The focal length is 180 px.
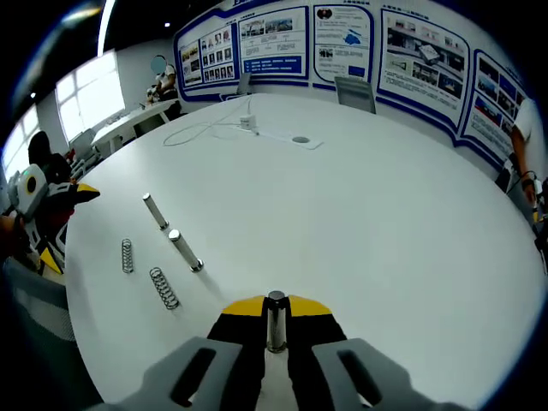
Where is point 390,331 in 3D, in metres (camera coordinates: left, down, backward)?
(-0.112, 0.119, -0.122)

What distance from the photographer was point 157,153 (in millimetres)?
412

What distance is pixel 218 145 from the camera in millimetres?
400

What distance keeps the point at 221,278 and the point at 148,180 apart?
0.971 ft

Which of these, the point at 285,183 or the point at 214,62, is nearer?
the point at 285,183

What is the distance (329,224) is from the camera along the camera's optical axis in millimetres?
223

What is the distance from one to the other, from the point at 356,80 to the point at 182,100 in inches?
165.55

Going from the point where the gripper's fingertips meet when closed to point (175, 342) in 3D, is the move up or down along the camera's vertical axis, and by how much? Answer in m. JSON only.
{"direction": "down", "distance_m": 0.065}

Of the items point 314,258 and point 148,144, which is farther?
point 148,144

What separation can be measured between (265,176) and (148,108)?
235.1cm

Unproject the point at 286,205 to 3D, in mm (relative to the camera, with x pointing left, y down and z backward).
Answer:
(-13, -8, -250)

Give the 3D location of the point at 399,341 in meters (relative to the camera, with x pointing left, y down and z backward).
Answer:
(-0.121, 0.129, -0.112)

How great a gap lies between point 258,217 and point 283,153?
18.2cm

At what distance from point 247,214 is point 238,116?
49.6 cm

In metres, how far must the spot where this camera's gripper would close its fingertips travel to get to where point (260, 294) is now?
0.046

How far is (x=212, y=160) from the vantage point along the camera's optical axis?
1.146 ft

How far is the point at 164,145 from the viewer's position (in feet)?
1.486

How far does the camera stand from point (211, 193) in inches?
10.76

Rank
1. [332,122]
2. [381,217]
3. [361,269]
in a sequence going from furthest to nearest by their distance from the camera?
[332,122]
[381,217]
[361,269]

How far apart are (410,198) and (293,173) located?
0.220 metres

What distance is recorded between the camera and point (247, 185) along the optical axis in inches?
11.16

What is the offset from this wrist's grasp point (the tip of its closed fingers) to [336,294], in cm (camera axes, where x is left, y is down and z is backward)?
(-5.5, 2.1, -3.3)

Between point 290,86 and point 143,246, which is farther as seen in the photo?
point 290,86

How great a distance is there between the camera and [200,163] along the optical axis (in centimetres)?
34.2

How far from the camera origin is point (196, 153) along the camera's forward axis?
38.1 cm

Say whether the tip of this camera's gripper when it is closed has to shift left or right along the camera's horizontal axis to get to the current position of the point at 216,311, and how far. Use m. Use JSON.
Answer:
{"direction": "left", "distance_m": 0.063}

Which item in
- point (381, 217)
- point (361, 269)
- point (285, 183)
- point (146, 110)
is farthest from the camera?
point (146, 110)
